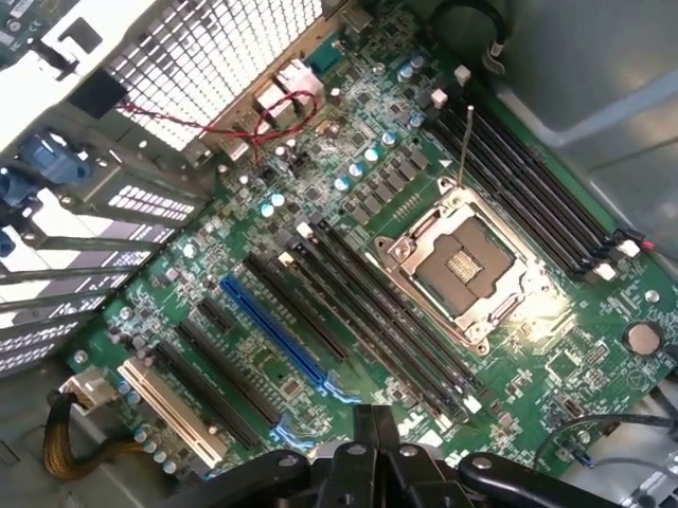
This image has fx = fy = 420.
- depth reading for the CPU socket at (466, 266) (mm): 267
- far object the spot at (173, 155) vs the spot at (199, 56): spot at (173, 155)
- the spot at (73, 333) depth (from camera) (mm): 268
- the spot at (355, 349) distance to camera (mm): 269
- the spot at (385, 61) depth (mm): 268
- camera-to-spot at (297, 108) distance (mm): 252
